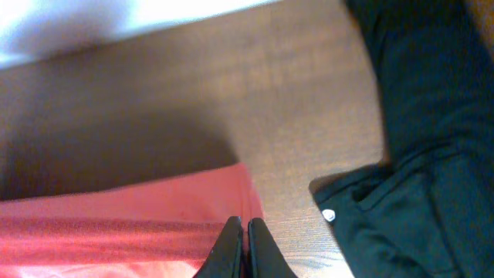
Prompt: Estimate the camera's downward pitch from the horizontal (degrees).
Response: 80

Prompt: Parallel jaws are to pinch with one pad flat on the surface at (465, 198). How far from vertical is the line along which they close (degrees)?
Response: 5

